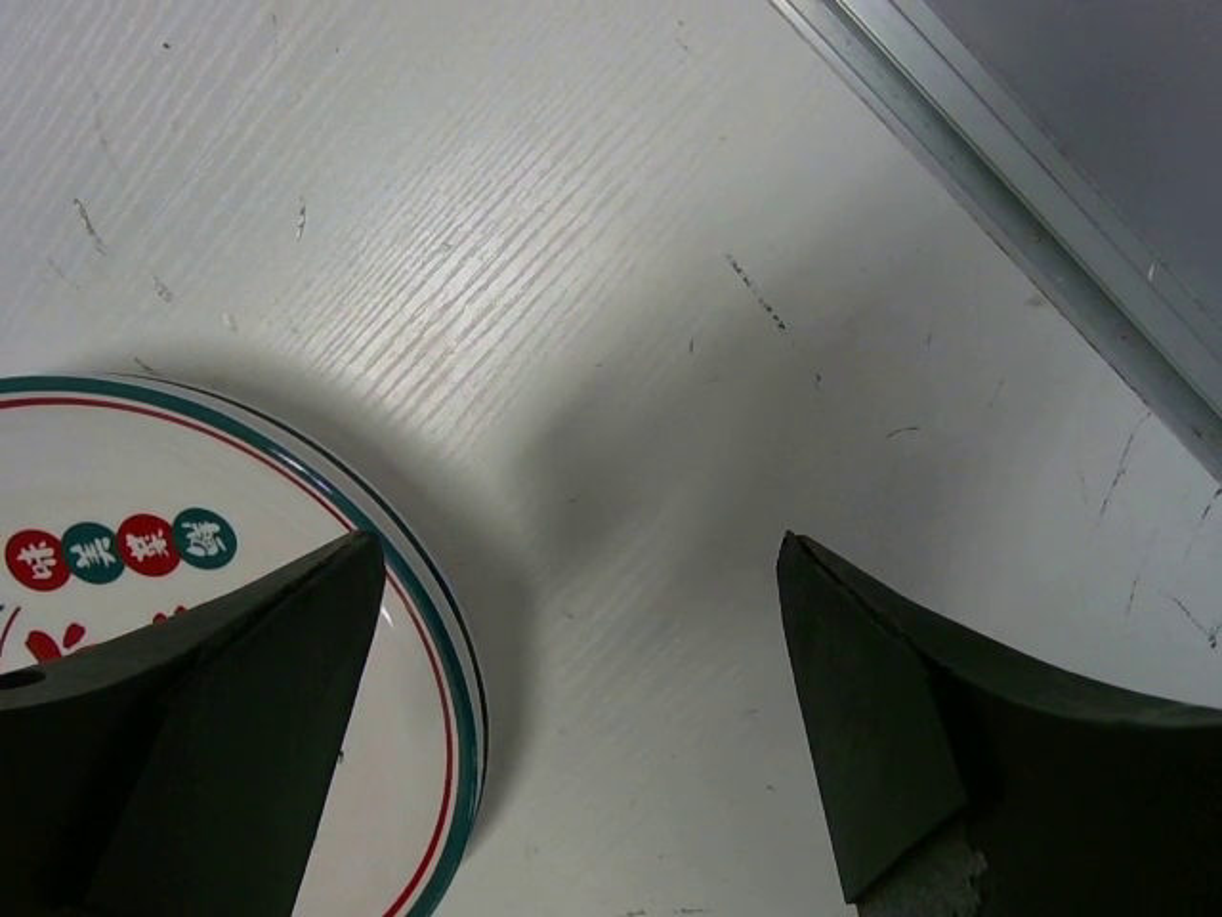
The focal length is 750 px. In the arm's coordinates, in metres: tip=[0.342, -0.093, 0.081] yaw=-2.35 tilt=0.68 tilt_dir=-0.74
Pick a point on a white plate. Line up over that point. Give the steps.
White plate: pixel (149, 495)
Where the gripper would land: (599, 477)
Error right in the picture ~ -0.121 m
Error up in the picture ~ -0.001 m
Picture right, in the arm's axes = (cos(yaw), sin(yaw)) = (cos(-2.35), sin(-2.35)) = (-0.703, -0.711)
Picture up, in the arm's axes = (-sin(yaw), cos(yaw)) = (0.711, -0.703)
Move = error right * picture right + error up * picture up = -0.121 * (-0.703, -0.711) + (-0.001) * (0.711, -0.703) = (0.084, 0.087) m
Goal = tip + move = (0.342, -0.093) + (0.084, 0.087) = (0.426, -0.006) m
Distance to move = sqrt(0.084**2 + 0.087**2) = 0.121 m
Lined up to begin with (within 0.02 m)? 0.121 >= 0.02, so no
